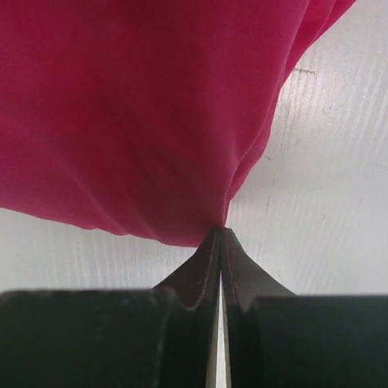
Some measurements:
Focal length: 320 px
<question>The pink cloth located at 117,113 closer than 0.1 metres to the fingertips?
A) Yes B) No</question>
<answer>A</answer>
